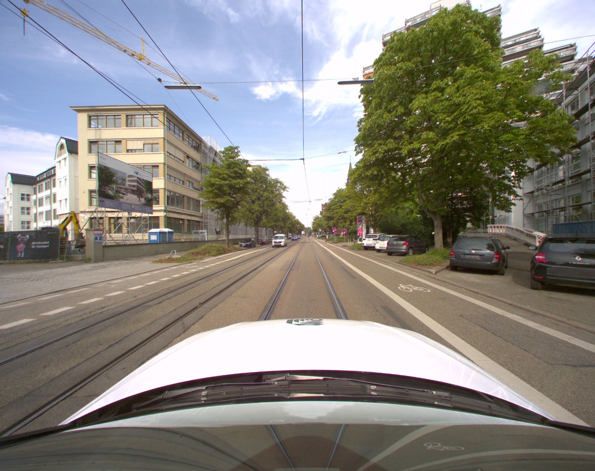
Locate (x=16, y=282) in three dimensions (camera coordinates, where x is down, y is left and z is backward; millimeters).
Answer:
(1727, 10355, -8086)

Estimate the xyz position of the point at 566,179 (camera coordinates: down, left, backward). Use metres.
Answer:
(-3.79, -18.61, -15.67)

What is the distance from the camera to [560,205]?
18473 millimetres

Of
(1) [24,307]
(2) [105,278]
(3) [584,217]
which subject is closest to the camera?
(1) [24,307]

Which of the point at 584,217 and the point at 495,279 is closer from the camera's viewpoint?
the point at 495,279

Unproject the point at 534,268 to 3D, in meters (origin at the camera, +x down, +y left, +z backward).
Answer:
(0.91, -6.20, -5.93)

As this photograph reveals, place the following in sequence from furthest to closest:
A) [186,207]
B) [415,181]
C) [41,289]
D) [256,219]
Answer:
[186,207]
[256,219]
[415,181]
[41,289]

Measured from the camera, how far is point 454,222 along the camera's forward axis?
18.0m

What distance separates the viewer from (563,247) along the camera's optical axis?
649 cm

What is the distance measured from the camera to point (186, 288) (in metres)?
6.58

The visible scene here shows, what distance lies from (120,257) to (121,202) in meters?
3.88

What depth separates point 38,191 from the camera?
6432 cm

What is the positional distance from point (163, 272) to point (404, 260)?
11.6 metres

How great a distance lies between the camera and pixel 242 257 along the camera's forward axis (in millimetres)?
16881

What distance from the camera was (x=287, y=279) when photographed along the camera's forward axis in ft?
25.1

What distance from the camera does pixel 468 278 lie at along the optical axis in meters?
7.59

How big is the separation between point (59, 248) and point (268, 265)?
13.0 m

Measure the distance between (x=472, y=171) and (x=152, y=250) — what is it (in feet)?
75.0

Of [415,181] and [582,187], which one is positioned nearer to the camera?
[415,181]

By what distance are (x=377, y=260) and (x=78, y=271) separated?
1545cm

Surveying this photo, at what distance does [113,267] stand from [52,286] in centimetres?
437

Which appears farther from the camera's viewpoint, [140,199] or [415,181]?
[140,199]

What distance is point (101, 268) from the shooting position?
11417 mm
